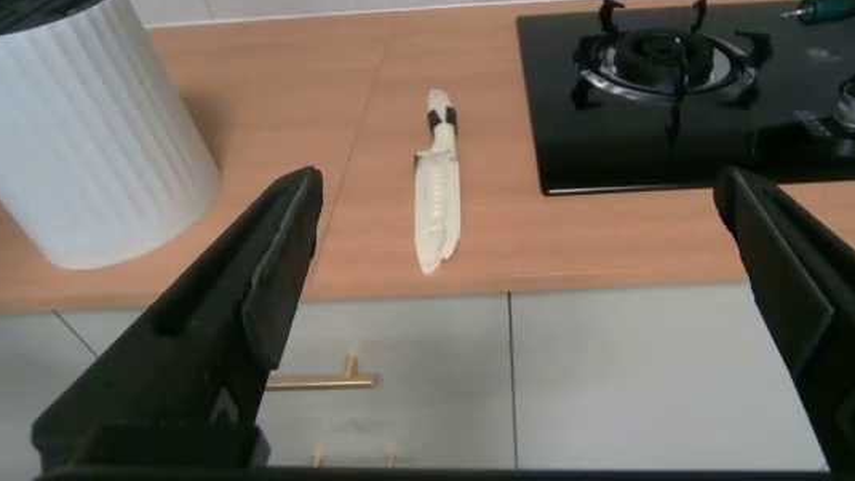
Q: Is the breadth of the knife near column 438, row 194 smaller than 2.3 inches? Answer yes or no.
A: yes
